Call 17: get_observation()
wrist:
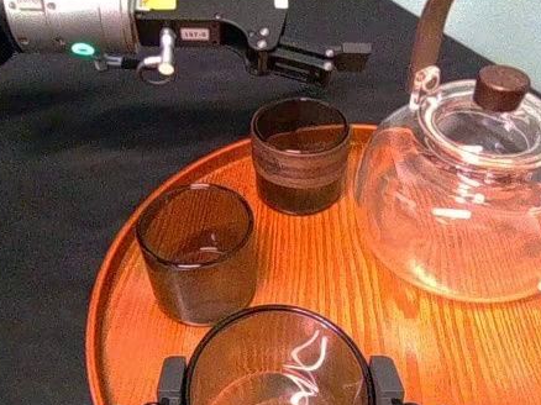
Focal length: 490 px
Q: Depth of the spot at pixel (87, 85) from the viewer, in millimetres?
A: 523 mm
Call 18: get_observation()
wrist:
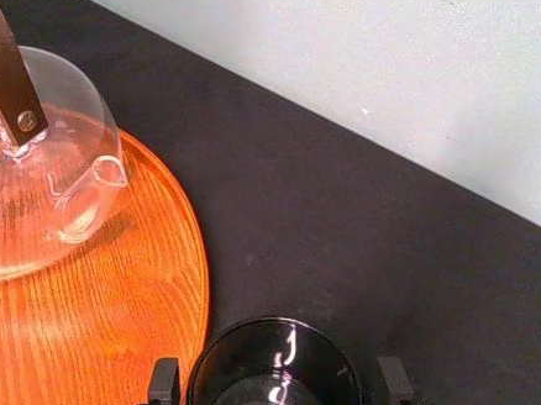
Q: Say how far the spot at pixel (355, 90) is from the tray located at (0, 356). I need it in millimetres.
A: 273 mm
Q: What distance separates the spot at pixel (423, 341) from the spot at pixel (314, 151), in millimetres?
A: 153 mm
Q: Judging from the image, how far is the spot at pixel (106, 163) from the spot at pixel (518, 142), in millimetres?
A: 233 mm
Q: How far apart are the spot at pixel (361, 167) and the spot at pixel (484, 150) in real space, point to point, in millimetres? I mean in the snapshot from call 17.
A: 77 mm
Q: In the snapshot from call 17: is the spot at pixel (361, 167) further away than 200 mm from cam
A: yep
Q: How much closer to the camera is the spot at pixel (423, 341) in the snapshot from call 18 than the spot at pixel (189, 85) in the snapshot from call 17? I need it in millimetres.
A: 263 mm
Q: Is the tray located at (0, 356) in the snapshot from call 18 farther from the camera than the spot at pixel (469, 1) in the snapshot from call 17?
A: nope
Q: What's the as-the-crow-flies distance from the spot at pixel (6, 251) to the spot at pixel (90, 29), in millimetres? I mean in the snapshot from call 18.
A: 288 mm
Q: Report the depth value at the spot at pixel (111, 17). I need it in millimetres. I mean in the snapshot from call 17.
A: 313 mm
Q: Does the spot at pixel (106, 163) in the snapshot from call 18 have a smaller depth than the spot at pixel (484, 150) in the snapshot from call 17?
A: yep
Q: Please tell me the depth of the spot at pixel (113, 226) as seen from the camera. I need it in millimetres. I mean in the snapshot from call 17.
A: 364 mm
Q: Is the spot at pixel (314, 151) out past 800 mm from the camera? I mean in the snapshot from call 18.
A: nope
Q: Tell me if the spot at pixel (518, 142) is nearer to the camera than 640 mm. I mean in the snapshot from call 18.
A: yep
